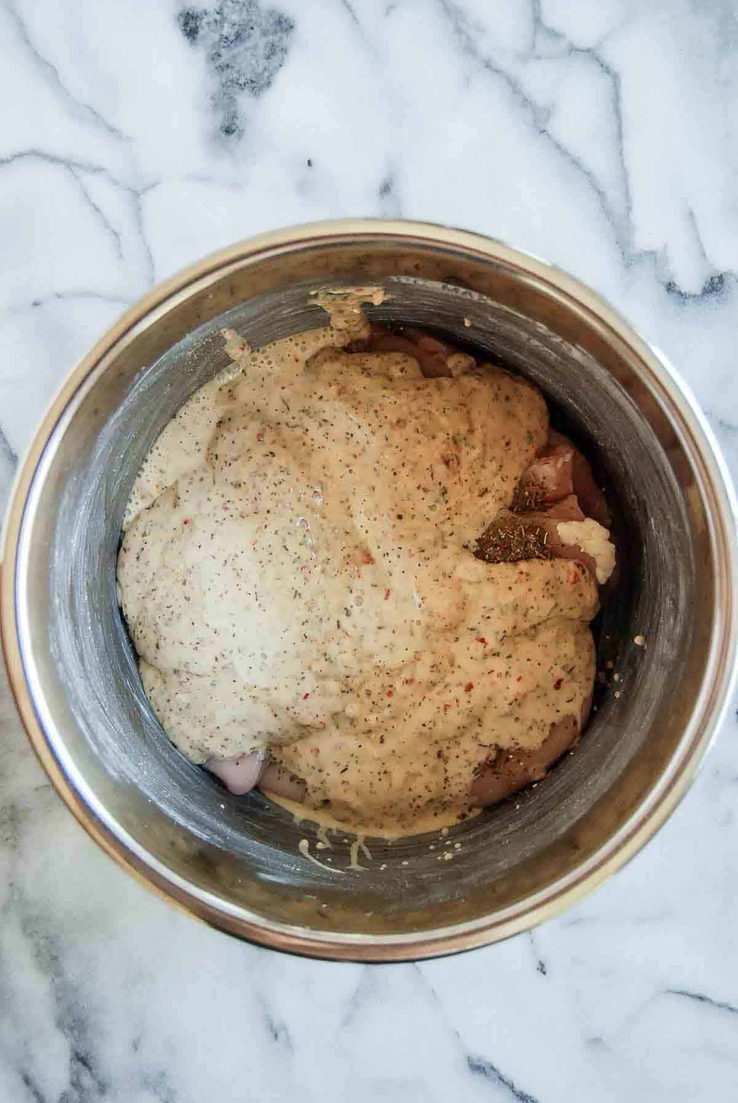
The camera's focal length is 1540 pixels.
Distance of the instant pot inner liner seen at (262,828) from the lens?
Approximately 0.538m.
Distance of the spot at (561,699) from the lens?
Approximately 0.540m.
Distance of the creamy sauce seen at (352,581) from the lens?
Approximately 0.541m.
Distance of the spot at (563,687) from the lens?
Approximately 0.541m.
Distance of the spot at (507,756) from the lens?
Approximately 0.543m.
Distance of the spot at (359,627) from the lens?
Approximately 0.539m.
